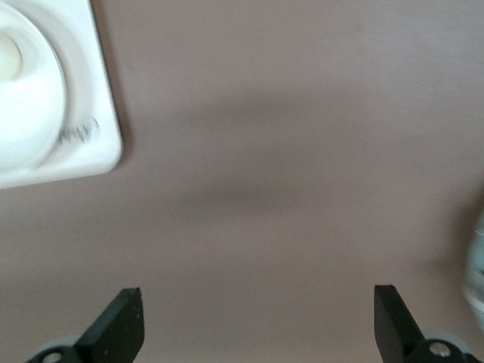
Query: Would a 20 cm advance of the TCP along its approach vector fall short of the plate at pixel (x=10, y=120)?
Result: yes
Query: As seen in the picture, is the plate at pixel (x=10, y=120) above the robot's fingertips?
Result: Yes.
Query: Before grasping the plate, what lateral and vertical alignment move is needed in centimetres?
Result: The lateral and vertical move bringing the gripper in line with the plate is 30.8 cm to the left and 6.0 cm up.
